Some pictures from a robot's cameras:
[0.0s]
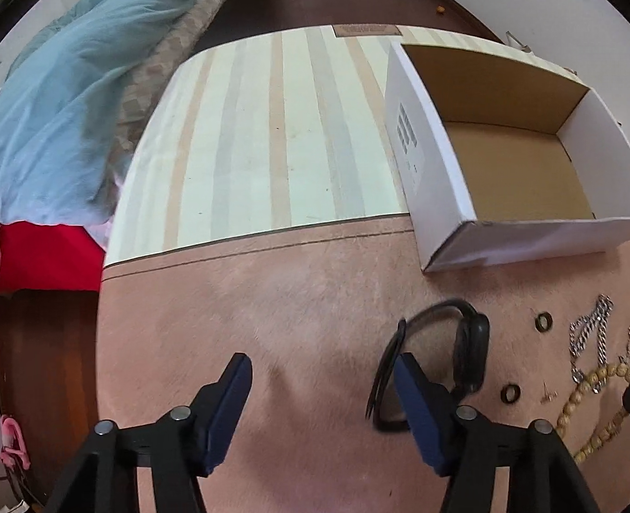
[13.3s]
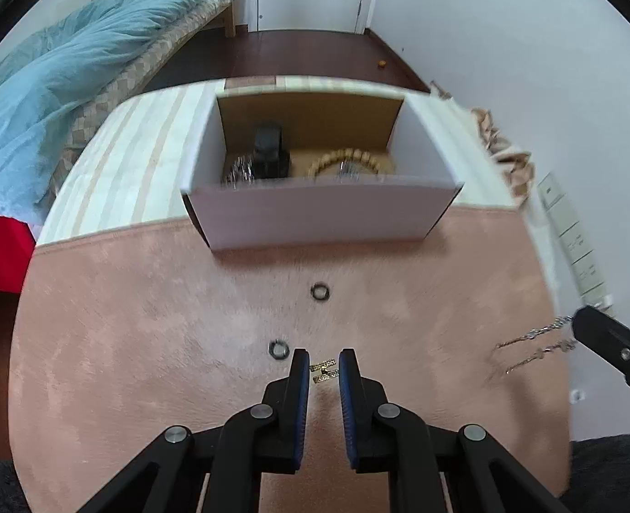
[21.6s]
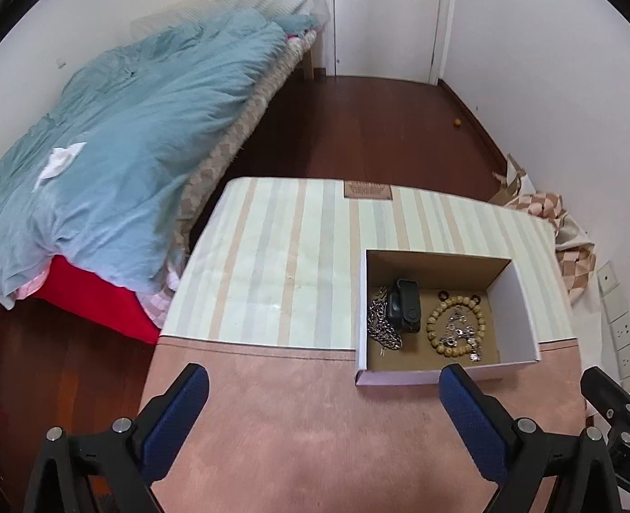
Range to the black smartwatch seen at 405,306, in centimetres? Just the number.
25.2
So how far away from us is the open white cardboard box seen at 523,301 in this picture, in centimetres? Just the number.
22.9
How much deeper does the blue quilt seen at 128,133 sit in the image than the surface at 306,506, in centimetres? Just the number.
14.7
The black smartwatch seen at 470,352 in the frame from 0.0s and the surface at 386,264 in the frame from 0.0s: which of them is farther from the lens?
surface at 386,264 in the frame from 0.0s
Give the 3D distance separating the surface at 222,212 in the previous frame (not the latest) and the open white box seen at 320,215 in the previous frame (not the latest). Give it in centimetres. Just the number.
6.5
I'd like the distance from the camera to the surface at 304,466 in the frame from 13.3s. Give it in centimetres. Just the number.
14.1
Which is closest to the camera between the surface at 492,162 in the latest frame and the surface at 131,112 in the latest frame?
surface at 131,112 in the latest frame
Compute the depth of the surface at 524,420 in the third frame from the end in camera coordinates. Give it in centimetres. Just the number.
11.3
